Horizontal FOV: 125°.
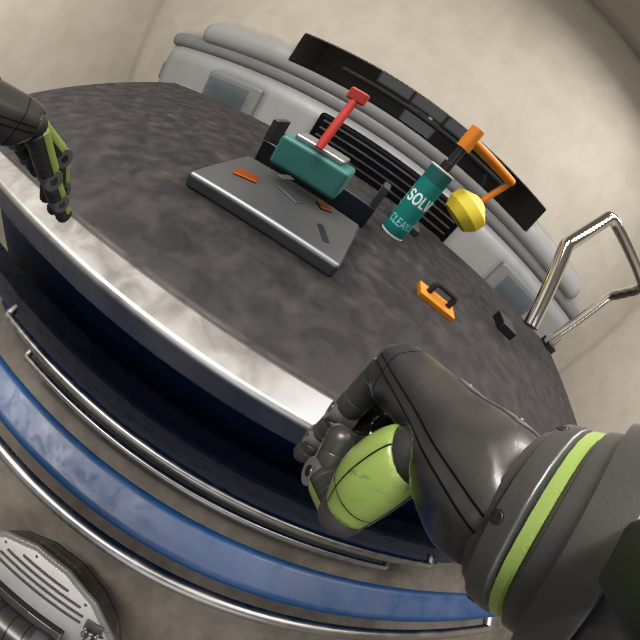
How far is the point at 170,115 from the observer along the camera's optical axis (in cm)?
57.5

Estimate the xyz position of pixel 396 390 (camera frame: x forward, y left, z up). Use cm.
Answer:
(10.8, -3.0, -2.7)

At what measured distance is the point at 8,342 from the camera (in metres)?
0.685

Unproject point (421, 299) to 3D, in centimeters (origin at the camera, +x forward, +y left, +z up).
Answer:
(56.7, -20.5, 4.1)

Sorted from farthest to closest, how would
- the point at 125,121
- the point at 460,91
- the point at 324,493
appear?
the point at 460,91, the point at 125,121, the point at 324,493

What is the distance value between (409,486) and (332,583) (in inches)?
13.43

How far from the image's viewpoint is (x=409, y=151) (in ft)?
6.510

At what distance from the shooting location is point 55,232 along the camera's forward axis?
0.222m

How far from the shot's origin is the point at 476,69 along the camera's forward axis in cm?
148.8

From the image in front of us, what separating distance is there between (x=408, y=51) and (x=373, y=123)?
0.756m

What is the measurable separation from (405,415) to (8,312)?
979mm

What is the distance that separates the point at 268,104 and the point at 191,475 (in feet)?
8.446

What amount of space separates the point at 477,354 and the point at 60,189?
2.265 feet

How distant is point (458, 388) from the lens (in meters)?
0.094

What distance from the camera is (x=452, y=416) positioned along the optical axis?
0.077 m

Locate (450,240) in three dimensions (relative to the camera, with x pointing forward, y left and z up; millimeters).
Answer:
(2269, -1115, 679)

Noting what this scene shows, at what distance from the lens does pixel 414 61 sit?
5.280 ft

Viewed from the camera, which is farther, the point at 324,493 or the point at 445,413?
the point at 324,493

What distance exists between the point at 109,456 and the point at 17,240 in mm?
756

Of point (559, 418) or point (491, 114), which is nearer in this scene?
point (559, 418)

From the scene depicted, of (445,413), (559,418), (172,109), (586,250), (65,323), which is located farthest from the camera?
(586,250)

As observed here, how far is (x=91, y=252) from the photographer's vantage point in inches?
9.42

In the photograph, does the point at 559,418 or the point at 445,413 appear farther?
the point at 559,418
